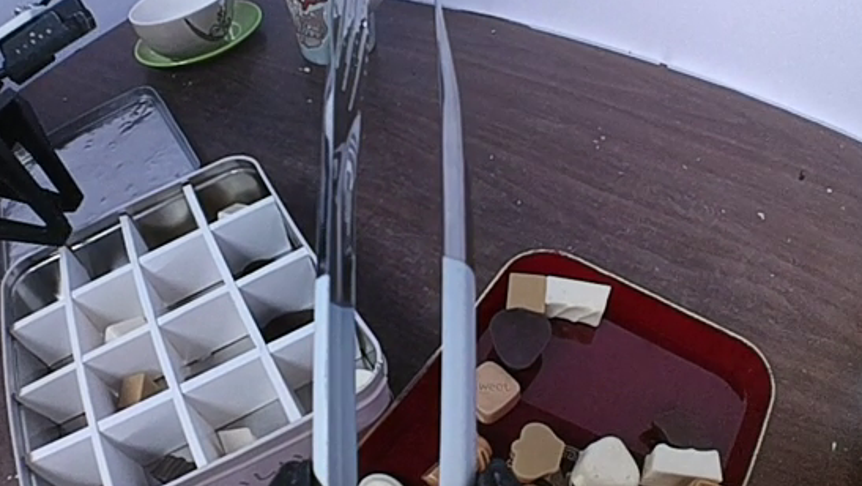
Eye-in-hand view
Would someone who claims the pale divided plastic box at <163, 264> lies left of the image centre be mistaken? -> no
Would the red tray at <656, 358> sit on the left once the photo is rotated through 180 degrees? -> yes
